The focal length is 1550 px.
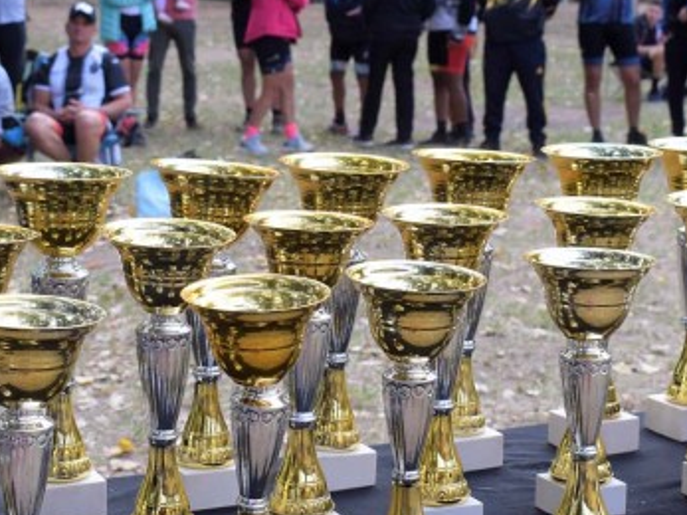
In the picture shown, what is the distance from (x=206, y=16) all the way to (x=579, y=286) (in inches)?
957

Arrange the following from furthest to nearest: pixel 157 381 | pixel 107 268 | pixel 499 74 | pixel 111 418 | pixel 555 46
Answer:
pixel 555 46 → pixel 499 74 → pixel 107 268 → pixel 111 418 → pixel 157 381

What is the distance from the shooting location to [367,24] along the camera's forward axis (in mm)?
11214

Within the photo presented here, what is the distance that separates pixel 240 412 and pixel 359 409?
11.4 ft

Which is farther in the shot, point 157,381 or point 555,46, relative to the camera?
point 555,46

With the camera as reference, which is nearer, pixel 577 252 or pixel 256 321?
pixel 256 321

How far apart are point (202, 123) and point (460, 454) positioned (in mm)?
9819

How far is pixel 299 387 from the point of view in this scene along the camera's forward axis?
2731 mm

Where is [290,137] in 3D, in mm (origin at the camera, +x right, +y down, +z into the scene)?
(-391, -875, 11333)

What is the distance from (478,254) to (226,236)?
510 mm

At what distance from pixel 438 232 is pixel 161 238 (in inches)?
20.8

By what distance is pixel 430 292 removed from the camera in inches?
92.3

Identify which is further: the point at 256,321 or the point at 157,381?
the point at 157,381

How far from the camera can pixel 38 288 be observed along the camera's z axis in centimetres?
294

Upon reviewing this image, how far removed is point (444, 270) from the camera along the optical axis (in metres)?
2.53

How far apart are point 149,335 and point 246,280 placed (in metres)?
0.29

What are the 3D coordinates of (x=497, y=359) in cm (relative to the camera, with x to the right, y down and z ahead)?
(64, 42, 649)

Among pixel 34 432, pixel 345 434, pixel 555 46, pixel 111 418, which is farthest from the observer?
pixel 555 46

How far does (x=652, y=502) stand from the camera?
10.5 ft

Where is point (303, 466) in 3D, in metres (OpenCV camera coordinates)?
(-0.07, 0.38, 2.83)

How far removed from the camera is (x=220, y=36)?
2230cm

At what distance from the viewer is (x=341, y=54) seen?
1204 centimetres

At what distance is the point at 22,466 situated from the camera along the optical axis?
222cm
